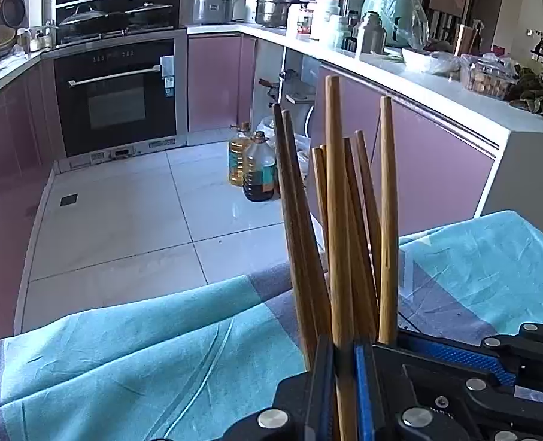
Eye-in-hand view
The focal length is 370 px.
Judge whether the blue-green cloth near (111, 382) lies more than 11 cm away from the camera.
Yep

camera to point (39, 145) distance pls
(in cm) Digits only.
178.6

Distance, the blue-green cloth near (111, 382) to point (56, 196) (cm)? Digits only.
196.5

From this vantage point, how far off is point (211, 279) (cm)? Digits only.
139.5

